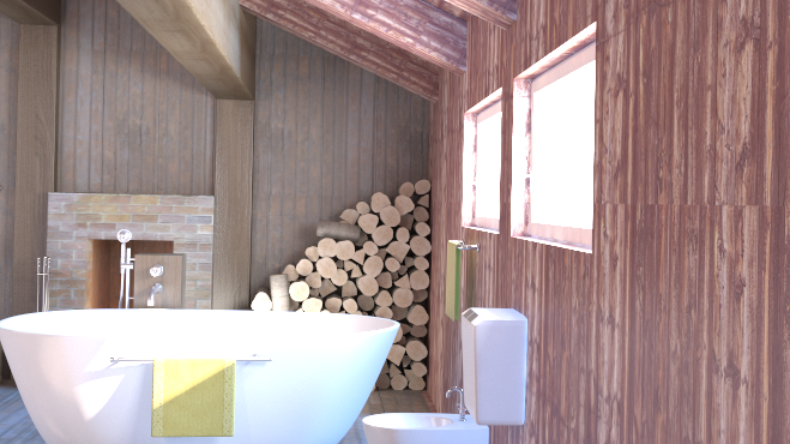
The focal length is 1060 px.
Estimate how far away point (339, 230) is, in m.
7.183
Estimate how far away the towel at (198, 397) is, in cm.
482.6
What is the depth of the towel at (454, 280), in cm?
504.2
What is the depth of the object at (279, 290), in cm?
713.7
